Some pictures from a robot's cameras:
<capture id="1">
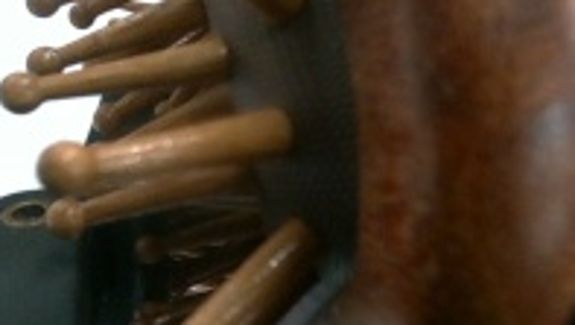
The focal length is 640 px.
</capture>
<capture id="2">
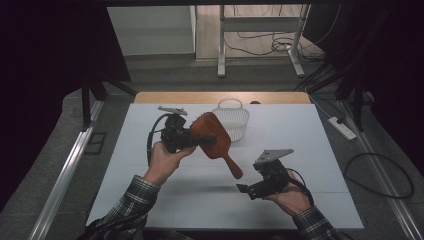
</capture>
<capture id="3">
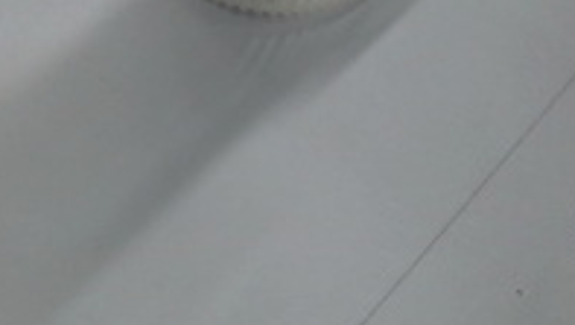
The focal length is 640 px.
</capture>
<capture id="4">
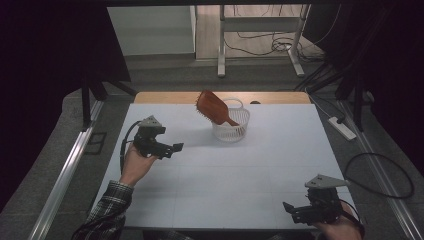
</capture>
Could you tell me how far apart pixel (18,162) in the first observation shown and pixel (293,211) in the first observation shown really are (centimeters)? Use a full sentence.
The estimated distance from pixel (293,211) in the first observation shown to pixel (18,162) in the first observation shown is 26.1 cm.
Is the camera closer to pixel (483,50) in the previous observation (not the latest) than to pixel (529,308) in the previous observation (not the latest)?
No
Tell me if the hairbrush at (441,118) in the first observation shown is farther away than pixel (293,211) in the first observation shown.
No
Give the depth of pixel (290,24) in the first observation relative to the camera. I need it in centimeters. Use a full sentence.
Seen from the camera, pixel (290,24) in the first observation lies at a depth of 6.3 cm.
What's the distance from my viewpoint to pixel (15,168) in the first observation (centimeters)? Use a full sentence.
The distance from the camera to pixel (15,168) in the first observation is 29.4 cm.
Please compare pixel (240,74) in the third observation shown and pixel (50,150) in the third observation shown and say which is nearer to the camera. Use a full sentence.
Between pixel (50,150) in the third observation shown and pixel (240,74) in the third observation shown, the nearer to the camera turns out to be pixel (50,150) in the third observation shown.
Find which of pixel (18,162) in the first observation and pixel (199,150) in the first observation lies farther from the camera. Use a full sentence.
Comparing how far pixel (18,162) in the first observation and pixel (199,150) in the first observation are from the camera, the farther is pixel (18,162) in the first observation.
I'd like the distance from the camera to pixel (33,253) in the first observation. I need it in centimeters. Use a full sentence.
Along the camera's viewing axis, pixel (33,253) in the first observation is 7.5 cm out.
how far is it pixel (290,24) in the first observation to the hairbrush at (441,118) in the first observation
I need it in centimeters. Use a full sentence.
The straight-line distance between pixel (290,24) in the first observation and the hairbrush at (441,118) in the first observation is 2.0 cm.
